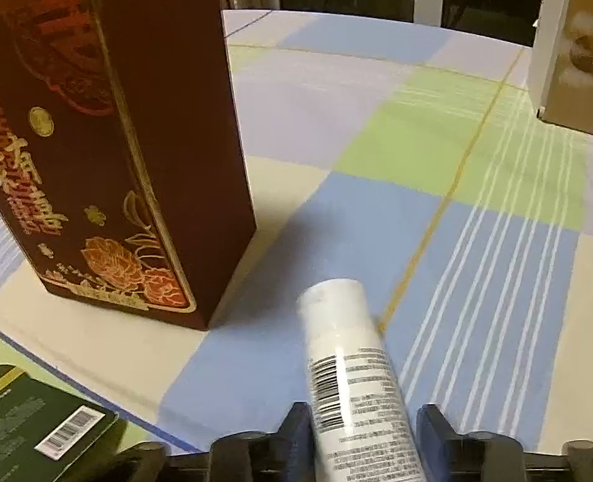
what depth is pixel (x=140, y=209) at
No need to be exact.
about 0.16m

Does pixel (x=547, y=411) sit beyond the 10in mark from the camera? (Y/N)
N

